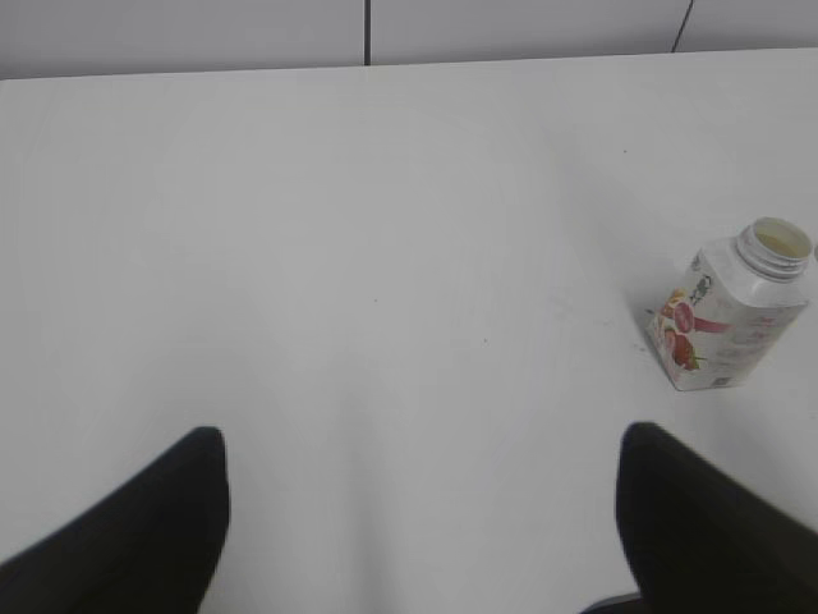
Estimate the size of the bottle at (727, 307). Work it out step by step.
Physical size ≈ 12.2 cm
Opposite edges: (670, 377), (795, 227)
Apparent size = sqrt((795 - 670)^2 + (377 - 227)^2) = 195 px
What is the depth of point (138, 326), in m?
0.438
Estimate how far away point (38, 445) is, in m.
0.377
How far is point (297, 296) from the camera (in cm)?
45.9
